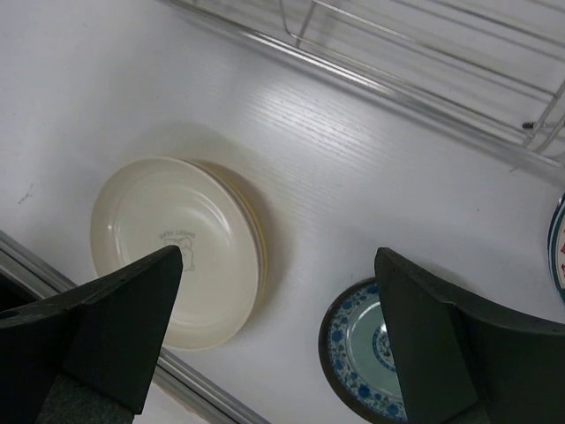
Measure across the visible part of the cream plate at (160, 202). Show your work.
True size ≈ 19.2 cm
Edges: (111, 178), (246, 319)
Size in pixels = sqrt((246 - 111)^2 + (319 - 178)^2) = 195 px
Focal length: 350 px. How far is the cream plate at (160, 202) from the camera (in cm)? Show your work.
Distance = focal length * true size / size in pixels = 350 * 19.2 / 195 = 34.5 cm
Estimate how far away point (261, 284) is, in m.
0.33
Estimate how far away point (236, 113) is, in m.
0.34
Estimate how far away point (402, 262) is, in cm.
12.0
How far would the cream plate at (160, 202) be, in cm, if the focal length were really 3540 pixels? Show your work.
Distance = focal length * true size / size in pixels = 3540 * 19.2 / 195 = 348.6 cm
